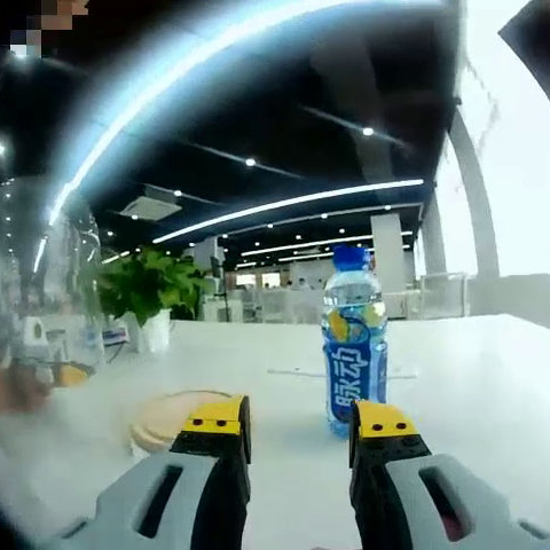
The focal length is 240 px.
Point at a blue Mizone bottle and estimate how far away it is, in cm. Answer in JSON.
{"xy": [355, 355], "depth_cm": 22.1}
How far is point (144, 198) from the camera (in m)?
3.219
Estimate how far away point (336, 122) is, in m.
2.472
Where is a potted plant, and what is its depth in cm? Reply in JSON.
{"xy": [154, 298], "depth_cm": 56.1}
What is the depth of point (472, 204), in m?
2.082
